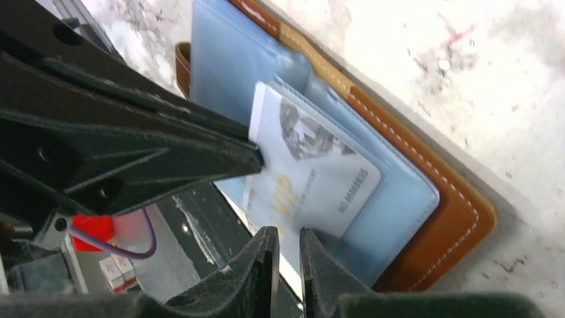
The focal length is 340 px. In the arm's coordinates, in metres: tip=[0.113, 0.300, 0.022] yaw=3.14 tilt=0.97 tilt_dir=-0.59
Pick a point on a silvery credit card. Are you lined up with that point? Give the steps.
Silvery credit card: at (312, 188)
Going straight down, the gripper lands at: (294, 231)
Error right in the image ~ 0.013 m
Error up in the image ~ 0.025 m
Image right, in the arm's axes = (cos(yaw), sin(yaw)) = (cos(3.14), sin(3.14)) = (-1.000, 0.002)
Image up, in the arm's axes = (-sin(yaw), cos(yaw)) = (-0.002, -1.000)
Move = error right * image right + error up * image up = 0.013 * (-1.000, 0.002) + 0.025 * (-0.002, -1.000) = (-0.013, -0.025) m
Goal = tip + move = (0.113, 0.300) + (-0.013, -0.025) = (0.100, 0.275) m
Length of the move = sqrt((-0.013)**2 + (-0.025)**2) = 0.028 m
Lined up (within 0.02 m)? 0.028 >= 0.02, so no
